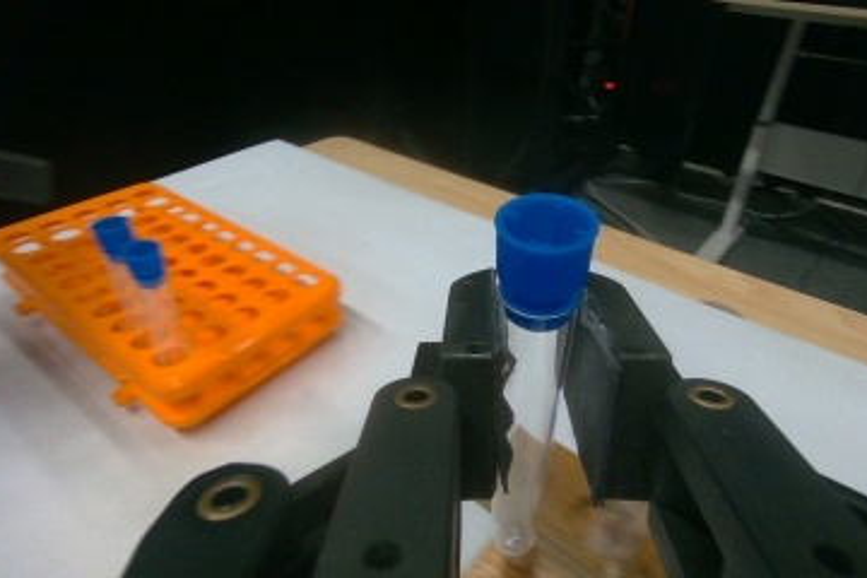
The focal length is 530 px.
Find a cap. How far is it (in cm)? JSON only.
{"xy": [547, 222], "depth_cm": 7.9}
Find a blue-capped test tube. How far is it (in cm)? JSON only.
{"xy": [143, 254], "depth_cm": 23.8}
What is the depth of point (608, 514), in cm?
17.2
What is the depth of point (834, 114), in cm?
153.9
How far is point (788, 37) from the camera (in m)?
1.360
